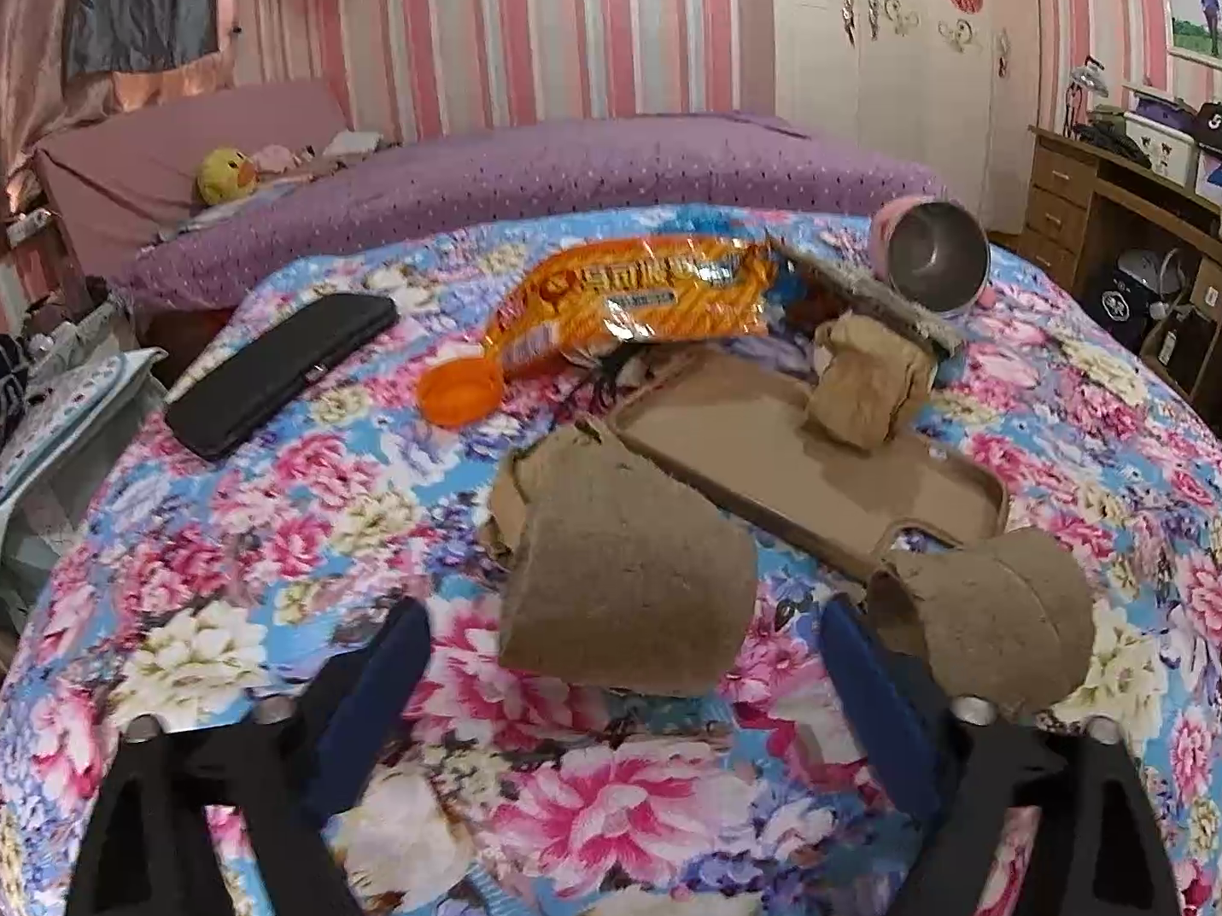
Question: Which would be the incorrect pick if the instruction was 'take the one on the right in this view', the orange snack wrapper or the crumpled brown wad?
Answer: the orange snack wrapper

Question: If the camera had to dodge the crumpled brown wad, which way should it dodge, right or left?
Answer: left

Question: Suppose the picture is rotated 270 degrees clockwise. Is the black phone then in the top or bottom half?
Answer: bottom

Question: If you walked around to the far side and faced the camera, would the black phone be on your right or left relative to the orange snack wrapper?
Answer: right

